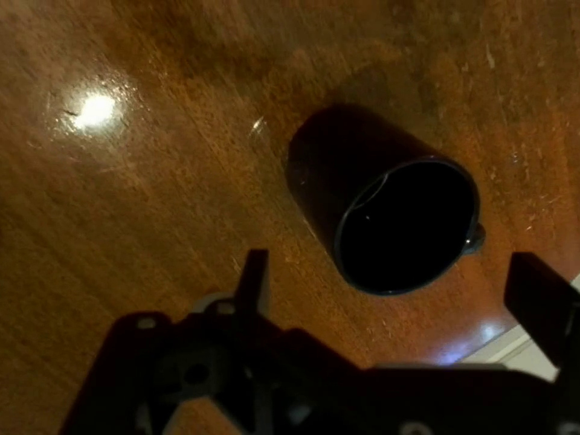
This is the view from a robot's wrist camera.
- What is the depth value of the table at 123,241? Answer in inches.
- 11.2 inches
- Give me the depth of the spot at pixel 574,76. Answer in inches.
- 12.8 inches
- How long would a straight line from the spot at pixel 20,269 to the table at 123,241 be? Answer in inches.
- 2.4 inches
